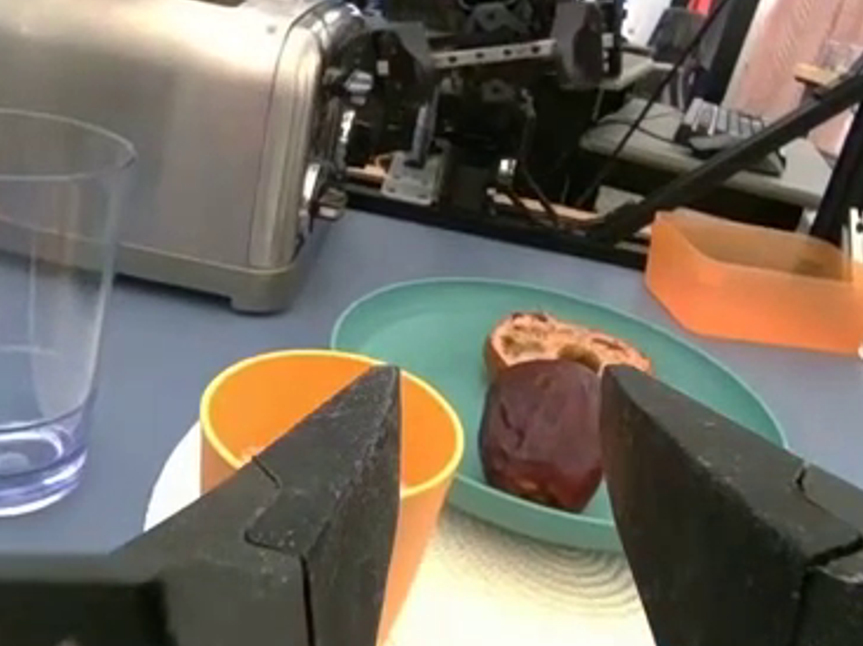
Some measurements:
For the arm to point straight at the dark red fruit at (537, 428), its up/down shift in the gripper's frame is 4.9 in down.
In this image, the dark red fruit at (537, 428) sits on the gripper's right.
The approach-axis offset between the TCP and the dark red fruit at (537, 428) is 7.9 in.
